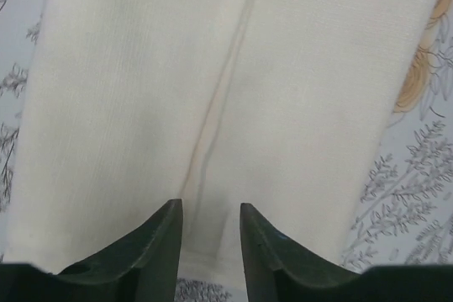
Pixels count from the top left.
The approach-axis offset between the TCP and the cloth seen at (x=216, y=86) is 4.8 cm.
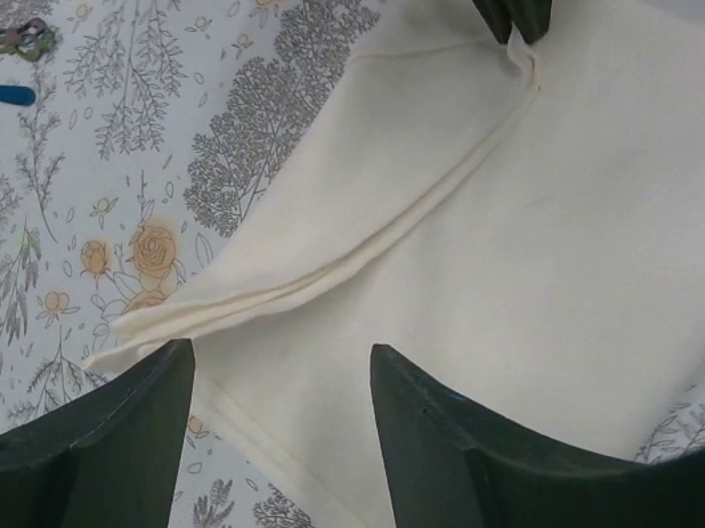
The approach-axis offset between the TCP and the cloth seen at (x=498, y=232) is 7.3 cm.
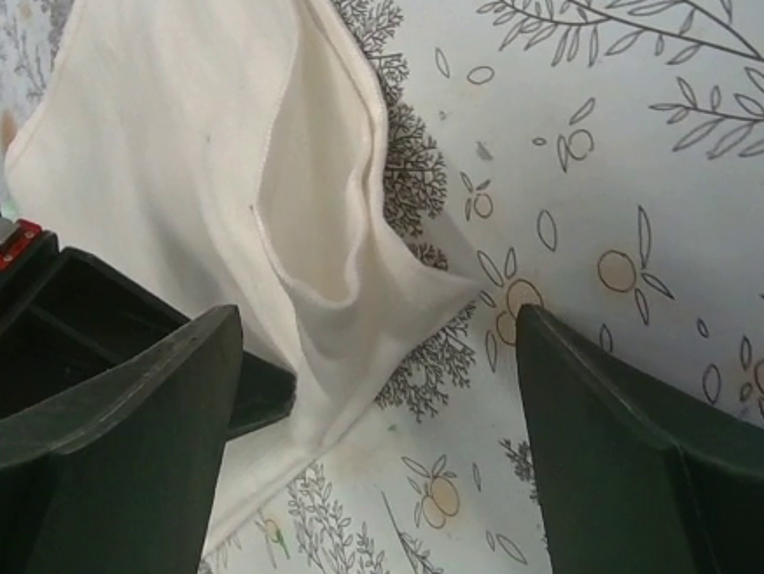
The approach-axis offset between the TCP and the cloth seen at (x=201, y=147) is 10.0 cm.
